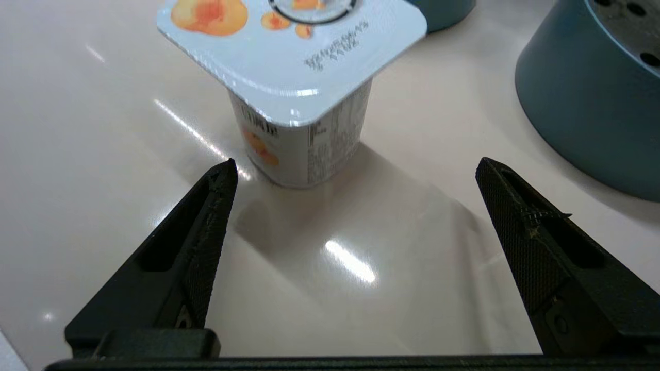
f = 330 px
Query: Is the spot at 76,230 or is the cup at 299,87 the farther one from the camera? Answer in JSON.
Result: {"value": "spot at 76,230"}
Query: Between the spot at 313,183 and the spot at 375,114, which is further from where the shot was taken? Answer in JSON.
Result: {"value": "spot at 375,114"}
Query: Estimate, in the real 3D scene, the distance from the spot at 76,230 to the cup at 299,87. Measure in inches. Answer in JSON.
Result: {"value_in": 4.6}
